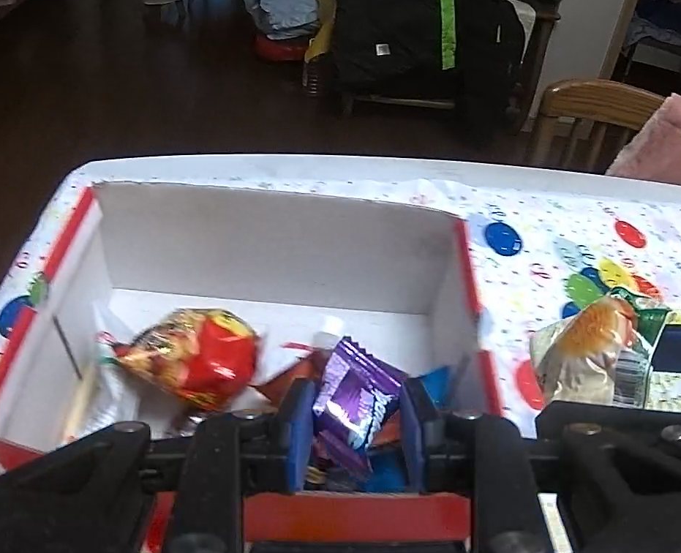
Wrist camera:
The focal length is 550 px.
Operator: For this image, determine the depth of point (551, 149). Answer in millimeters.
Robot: ~932mm
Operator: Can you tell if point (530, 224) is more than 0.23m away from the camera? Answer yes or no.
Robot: yes
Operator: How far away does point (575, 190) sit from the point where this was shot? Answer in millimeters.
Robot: ~614mm
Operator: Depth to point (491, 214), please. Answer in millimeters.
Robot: ~557mm
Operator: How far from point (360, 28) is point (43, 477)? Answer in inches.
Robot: ~72.7in
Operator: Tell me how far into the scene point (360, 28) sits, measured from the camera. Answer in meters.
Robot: ~1.701m
